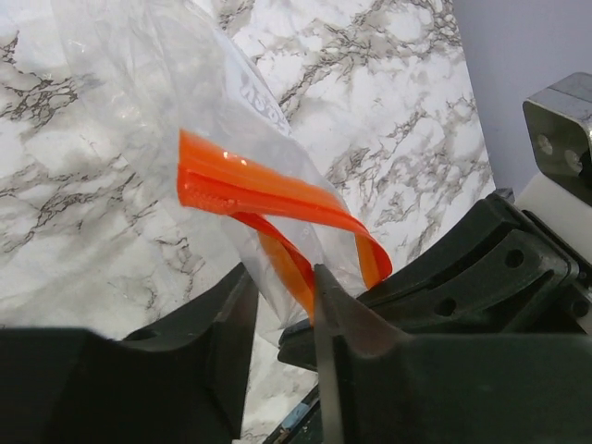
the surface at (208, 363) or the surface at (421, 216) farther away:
the surface at (421, 216)
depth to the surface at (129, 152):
29.4 cm
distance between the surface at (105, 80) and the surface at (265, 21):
17.4 cm
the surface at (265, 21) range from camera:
36.8 cm
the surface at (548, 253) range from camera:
13.6 cm
